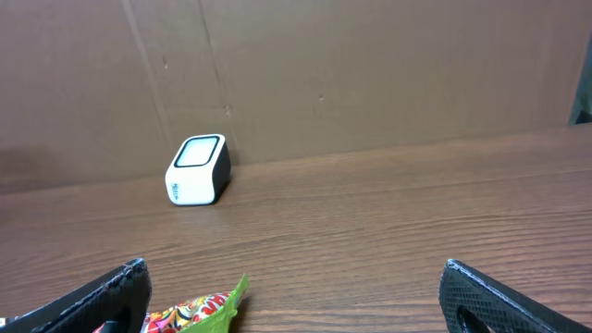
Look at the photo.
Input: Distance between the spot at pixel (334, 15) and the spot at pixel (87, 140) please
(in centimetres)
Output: 58.9 centimetres.
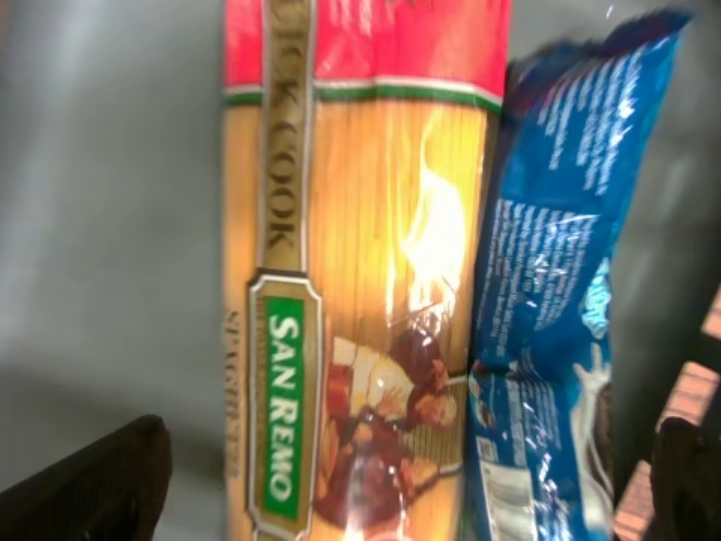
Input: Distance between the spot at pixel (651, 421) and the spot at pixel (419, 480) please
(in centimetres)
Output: 8.5 centimetres.
